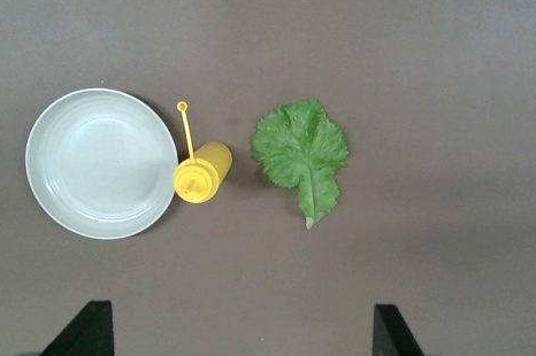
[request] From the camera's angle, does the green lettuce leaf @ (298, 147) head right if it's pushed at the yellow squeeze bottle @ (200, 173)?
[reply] No
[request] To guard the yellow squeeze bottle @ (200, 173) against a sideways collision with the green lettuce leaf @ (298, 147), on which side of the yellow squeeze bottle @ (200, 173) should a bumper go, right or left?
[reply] Right
